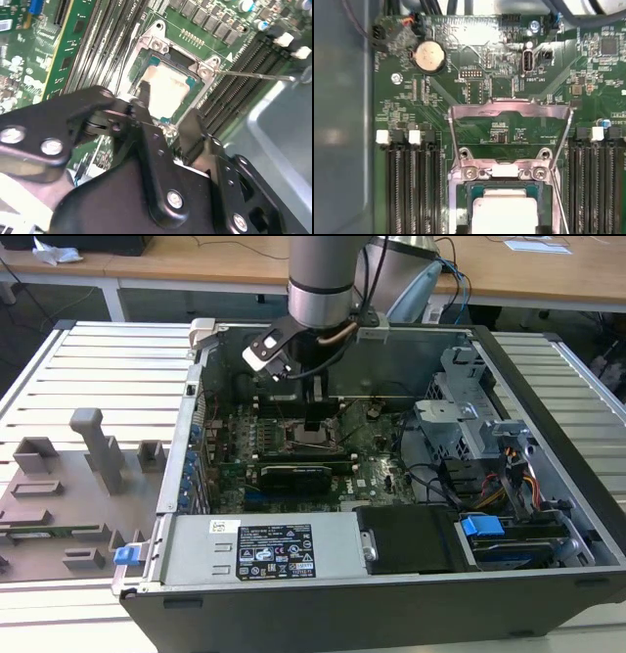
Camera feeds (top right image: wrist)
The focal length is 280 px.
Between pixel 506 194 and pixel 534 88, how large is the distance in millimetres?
74

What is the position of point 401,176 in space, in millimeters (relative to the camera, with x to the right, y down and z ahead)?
(-46, 41, 190)

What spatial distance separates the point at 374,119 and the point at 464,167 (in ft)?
0.23

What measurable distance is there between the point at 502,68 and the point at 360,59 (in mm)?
93

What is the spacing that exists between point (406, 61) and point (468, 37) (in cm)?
4.6

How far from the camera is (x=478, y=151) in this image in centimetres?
18.8

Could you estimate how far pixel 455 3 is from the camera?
0.687ft

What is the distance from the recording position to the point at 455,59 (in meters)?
0.19

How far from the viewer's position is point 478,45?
0.19 meters

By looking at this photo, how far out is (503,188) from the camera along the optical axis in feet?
0.59

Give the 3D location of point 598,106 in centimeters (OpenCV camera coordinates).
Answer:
(8.8, -0.7, 18.3)

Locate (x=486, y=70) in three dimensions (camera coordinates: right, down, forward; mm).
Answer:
(11, -32, 190)

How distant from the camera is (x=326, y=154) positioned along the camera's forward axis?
5.72 inches

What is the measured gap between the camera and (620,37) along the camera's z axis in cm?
18.5

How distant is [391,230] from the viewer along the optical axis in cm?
18.9

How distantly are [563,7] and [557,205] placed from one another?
0.13 m

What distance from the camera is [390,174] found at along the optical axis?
190 millimetres

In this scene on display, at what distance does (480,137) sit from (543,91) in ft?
0.17
